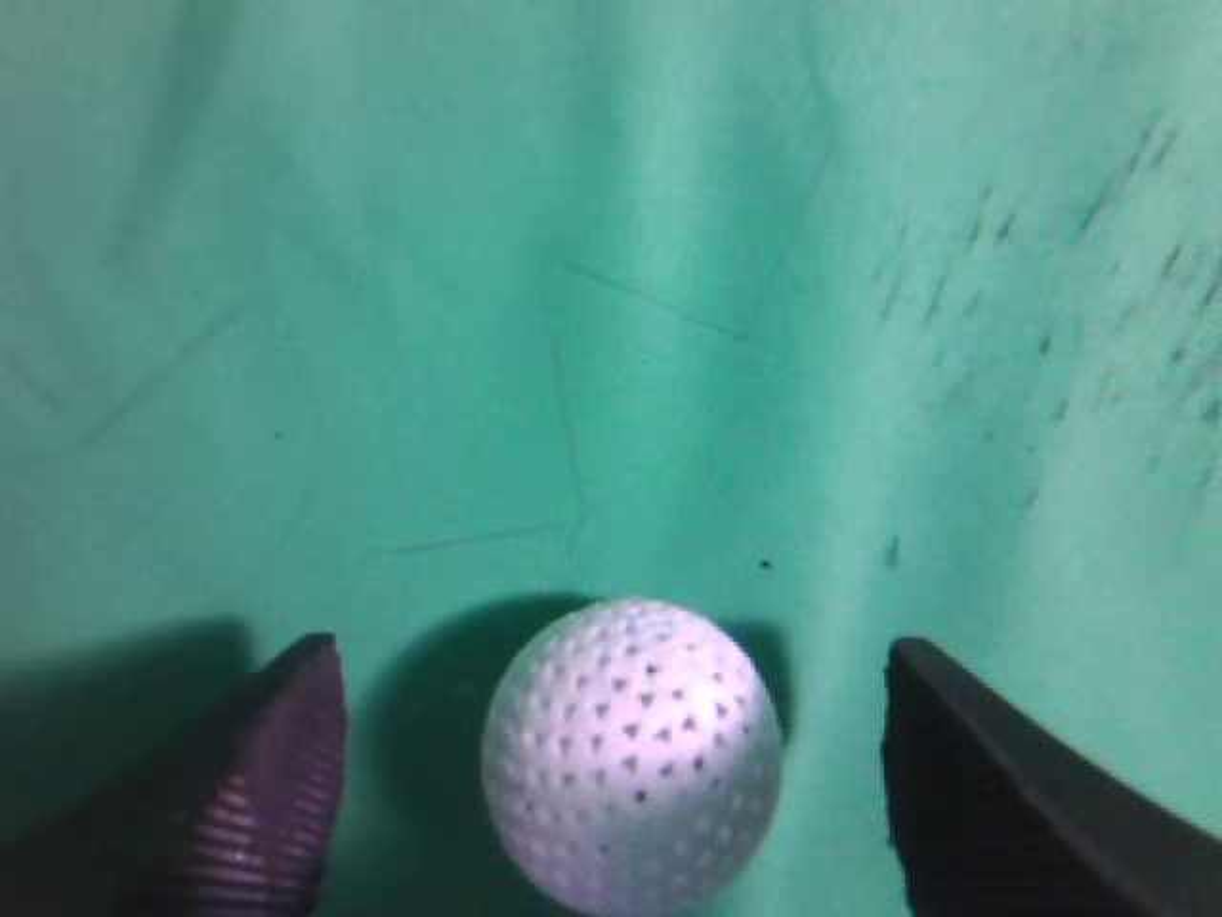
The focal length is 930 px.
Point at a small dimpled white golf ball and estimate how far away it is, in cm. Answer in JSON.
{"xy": [634, 730], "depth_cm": 11.6}
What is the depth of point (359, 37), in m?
0.14
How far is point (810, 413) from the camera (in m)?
0.15
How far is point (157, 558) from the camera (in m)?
0.15
